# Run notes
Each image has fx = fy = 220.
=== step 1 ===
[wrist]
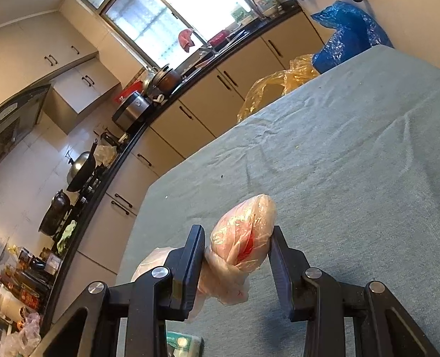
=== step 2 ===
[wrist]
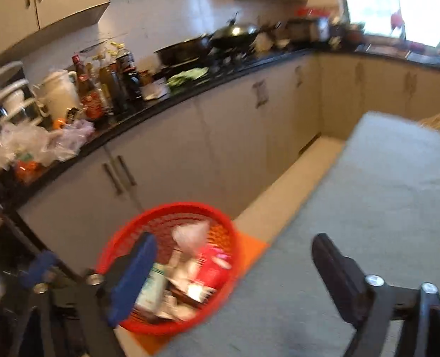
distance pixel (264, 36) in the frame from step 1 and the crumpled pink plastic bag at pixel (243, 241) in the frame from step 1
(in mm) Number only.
1417

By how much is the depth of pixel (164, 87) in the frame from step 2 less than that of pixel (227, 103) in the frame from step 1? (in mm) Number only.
735

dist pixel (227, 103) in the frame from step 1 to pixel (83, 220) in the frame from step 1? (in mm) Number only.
1190

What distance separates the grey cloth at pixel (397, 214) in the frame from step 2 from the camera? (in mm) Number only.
212

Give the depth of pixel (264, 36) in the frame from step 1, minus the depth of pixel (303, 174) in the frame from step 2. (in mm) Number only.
-284

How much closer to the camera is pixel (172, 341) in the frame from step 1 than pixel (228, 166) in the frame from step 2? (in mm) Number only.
868

